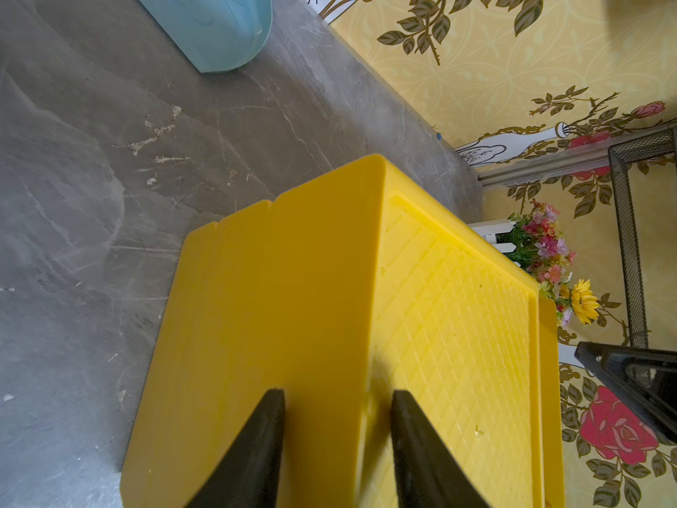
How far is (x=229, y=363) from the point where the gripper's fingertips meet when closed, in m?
0.058

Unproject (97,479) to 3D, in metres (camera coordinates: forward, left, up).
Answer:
(0.202, 0.173, -0.151)

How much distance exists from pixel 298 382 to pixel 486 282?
0.113 m

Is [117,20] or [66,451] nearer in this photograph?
[66,451]

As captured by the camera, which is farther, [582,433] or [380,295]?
[582,433]

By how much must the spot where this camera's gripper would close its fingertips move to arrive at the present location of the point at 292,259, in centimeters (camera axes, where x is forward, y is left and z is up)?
(1.8, 1.7, 4.6)

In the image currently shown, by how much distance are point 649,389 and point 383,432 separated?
23.8cm

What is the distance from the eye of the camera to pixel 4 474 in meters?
0.173

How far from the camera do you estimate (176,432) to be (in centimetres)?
15.5

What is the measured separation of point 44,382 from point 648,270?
0.878 metres

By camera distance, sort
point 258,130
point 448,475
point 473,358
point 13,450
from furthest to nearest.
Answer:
point 258,130
point 13,450
point 473,358
point 448,475

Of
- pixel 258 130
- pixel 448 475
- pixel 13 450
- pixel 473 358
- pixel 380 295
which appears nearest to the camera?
pixel 448 475

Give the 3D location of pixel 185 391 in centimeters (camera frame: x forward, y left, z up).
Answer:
(15.9, 8.6, -7.2)

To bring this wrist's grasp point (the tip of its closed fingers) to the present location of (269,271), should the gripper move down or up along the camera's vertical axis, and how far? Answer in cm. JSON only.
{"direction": "up", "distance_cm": 4.1}

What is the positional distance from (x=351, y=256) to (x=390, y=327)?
2.4cm

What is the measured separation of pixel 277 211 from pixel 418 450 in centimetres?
10.3

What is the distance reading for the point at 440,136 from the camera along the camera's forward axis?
0.604 metres

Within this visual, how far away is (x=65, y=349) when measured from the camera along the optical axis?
19.4 cm

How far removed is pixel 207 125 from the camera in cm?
26.9

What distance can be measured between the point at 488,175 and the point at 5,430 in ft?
2.863

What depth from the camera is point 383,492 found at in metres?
0.079

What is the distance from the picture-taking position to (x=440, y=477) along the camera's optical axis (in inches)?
2.46

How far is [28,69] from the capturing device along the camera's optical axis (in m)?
0.187

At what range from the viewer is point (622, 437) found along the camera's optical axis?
546 mm

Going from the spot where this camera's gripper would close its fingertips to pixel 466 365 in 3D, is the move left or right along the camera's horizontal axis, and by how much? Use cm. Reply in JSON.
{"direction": "right", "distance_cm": 5.8}

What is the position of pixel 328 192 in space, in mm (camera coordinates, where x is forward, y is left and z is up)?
(110, 4, 22)

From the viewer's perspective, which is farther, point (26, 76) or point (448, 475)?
point (26, 76)
